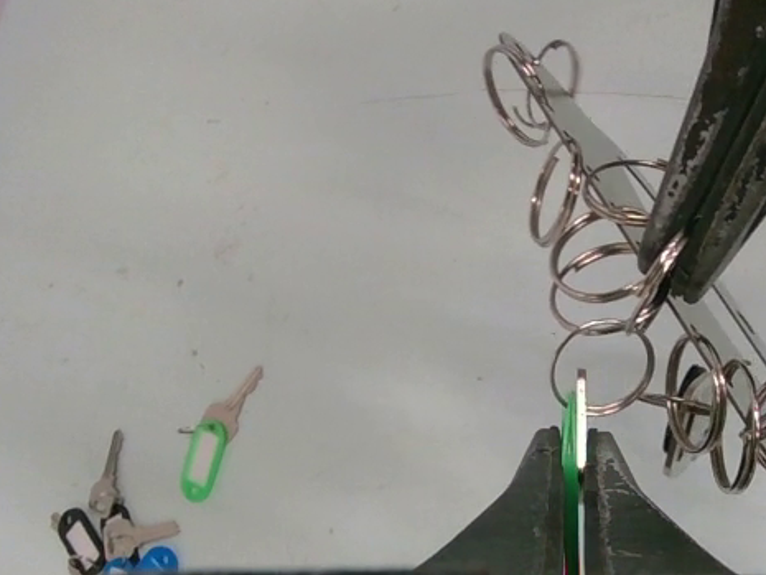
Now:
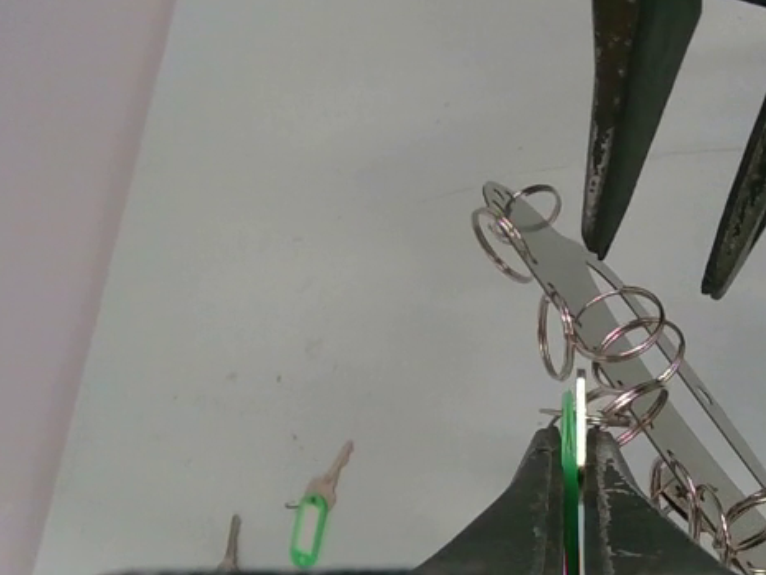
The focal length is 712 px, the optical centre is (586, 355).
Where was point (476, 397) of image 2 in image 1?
[410, 339]
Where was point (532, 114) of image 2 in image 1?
[508, 21]
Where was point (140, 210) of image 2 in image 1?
[16, 51]
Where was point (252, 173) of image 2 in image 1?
[162, 32]
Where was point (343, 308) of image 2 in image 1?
[262, 213]
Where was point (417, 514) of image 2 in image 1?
[330, 459]
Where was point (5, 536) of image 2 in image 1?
out of view
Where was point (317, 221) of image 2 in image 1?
[238, 104]
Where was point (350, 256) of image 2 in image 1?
[275, 152]
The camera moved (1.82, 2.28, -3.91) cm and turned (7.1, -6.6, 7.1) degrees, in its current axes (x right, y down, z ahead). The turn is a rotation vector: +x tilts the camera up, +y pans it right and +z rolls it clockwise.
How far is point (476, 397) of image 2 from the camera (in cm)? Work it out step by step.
Same point in image 1: (410, 339)
Lens distortion: small
Corrected for the turn = (410, 339) rotated by (-7.1, 6.6, -7.1) degrees = (499, 443)
Shift in y = 443 - 397 = 46 px
Pixels from centre = 443 - 355 = 88 px
Depth = (focal length * move down - pixels from centre * move ahead) / shift = (712 * 2.28 - 88 * (-3.91)) / 46 = (1623.36 - (-344.08)) / 46 = 1967.44 / 46 = 42.8 cm
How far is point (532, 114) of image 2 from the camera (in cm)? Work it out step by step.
Same point in image 1: (508, 21)
Lens distortion: small
Corrected for the turn = (508, 21) rotated by (-7.1, 6.6, -7.1) degrees = (559, 132)
Shift in x = 559 - 532 = 27 px
Pixels from centre = 559 - 586 = -27 px
Depth = (focal length * move right - pixels from centre * move ahead) / shift = (712 * 1.82 - (-27) * (-3.91)) / 27 = (1295.84 - 105.57) / 27 = 1190.27 / 27 = 44.1 cm
